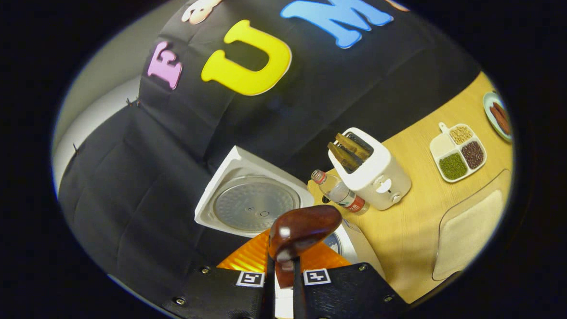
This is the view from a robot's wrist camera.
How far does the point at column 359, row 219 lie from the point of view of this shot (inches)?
15.6

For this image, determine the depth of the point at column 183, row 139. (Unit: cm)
70.7

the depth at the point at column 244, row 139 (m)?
0.677

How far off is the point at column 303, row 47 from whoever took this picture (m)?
0.375

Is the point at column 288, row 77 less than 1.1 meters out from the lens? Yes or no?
yes

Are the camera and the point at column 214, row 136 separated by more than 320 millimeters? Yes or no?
yes

